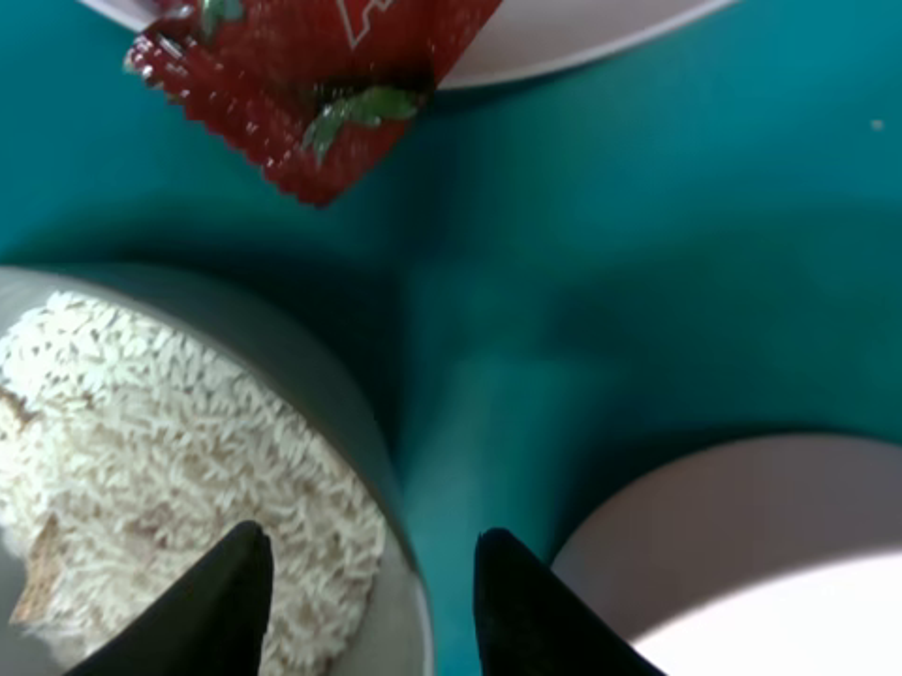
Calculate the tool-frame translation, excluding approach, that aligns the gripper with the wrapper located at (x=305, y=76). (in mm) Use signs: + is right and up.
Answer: [-8, 68]
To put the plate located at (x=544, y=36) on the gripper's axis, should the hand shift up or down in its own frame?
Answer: up
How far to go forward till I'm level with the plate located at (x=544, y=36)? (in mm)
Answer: 34
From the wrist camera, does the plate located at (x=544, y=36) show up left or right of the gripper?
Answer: right
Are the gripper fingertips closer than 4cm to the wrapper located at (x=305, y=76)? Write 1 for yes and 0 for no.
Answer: 0
